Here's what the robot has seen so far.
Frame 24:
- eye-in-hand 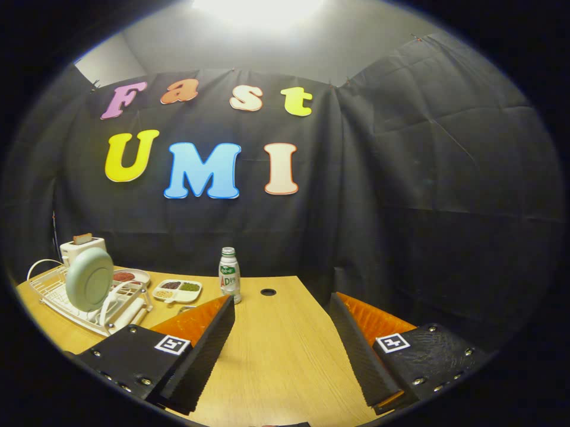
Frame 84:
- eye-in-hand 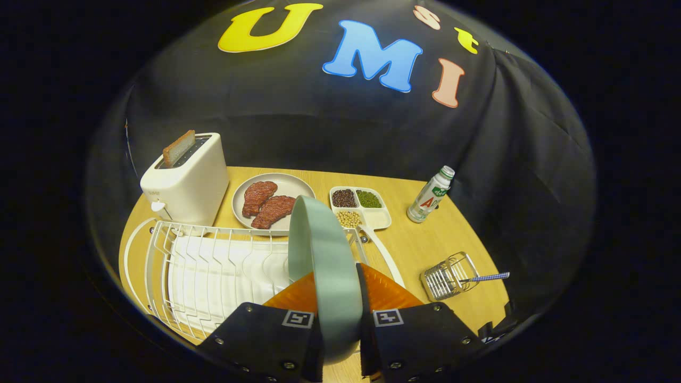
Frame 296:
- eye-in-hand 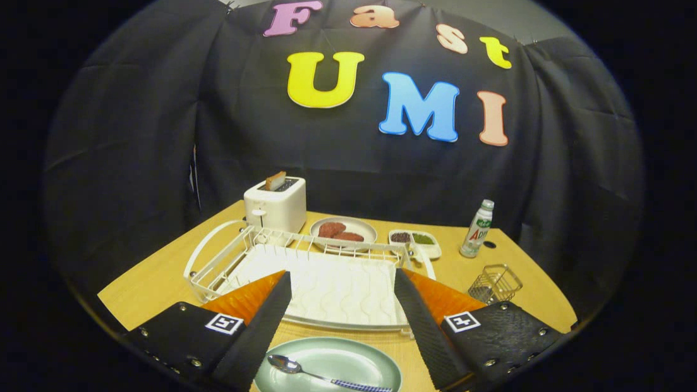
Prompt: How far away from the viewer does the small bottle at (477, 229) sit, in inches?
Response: It's roughly 20.4 inches from the lens.

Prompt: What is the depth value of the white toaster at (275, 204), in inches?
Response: Maybe 18.6 inches.

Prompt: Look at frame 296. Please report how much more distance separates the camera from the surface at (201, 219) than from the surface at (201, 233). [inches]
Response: The gap is 14.5 inches.

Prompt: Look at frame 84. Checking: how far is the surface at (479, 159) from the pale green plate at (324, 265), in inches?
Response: Somewhere around 41.2 inches.

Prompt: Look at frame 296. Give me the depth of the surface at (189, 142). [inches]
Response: The camera is 28.7 inches from the surface at (189, 142).

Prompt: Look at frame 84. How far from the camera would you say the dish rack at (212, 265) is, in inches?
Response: Its depth is about 8.8 inches.

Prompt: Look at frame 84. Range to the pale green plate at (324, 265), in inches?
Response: I'd estimate 3.6 inches.

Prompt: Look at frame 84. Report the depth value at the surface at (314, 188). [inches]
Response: 20.0 inches, roughly.

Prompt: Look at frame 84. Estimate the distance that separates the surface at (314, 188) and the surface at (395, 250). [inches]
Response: approx 11.8 inches

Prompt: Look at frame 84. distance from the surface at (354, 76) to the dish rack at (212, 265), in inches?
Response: That's roughly 27.7 inches.

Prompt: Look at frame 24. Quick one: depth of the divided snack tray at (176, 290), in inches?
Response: Around 21.0 inches.

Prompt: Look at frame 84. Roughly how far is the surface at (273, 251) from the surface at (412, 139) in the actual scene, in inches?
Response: Somewhere around 28.9 inches.

